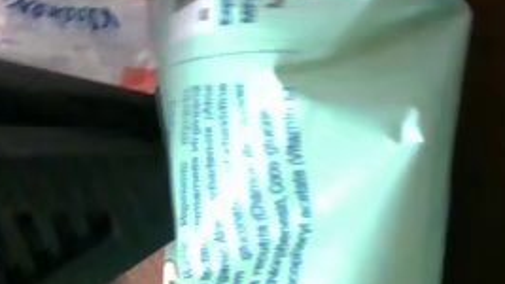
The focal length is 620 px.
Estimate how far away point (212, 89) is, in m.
0.063
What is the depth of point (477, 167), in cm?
7.9
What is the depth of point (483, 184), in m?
0.079
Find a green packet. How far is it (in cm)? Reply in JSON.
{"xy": [313, 17], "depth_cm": 5.7}
